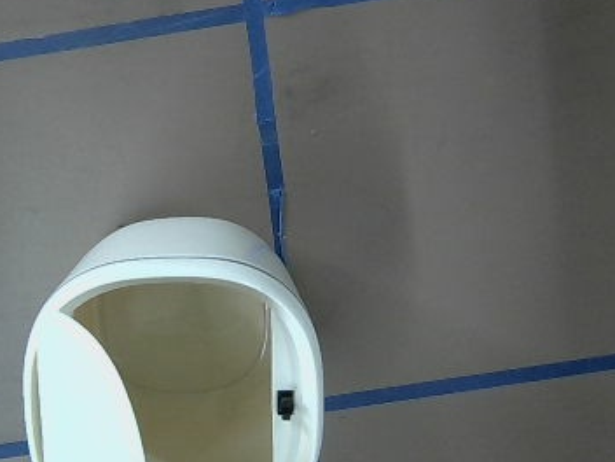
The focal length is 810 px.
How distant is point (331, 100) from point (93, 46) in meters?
0.137

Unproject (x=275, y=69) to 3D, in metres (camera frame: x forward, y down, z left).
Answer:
(0.452, -0.091, 0.018)

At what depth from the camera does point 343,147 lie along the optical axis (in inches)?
18.38

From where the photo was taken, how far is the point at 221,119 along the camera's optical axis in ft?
1.494

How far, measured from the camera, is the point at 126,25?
17.22 inches

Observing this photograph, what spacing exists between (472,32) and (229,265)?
8.39 inches

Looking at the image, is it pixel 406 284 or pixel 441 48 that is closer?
pixel 441 48

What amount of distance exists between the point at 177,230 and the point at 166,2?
0.128 m

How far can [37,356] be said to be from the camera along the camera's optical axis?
1.109 ft

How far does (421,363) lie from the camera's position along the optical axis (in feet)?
1.646

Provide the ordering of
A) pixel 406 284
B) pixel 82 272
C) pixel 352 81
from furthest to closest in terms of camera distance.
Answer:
pixel 406 284
pixel 352 81
pixel 82 272

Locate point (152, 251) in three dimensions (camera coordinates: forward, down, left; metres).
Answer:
(0.353, 0.009, 0.068)

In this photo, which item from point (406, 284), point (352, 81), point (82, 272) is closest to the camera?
point (82, 272)

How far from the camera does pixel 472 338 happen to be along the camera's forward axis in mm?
502

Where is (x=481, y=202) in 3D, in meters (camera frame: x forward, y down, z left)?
(0.483, -0.017, -0.100)

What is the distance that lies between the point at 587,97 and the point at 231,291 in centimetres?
23.1

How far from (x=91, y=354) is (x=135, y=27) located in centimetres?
19.6

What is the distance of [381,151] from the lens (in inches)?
18.50

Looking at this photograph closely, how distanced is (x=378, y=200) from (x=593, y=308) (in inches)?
5.81

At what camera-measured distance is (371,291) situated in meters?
0.488

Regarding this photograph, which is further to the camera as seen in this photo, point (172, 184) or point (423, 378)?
point (423, 378)

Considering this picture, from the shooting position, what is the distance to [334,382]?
49.9 centimetres
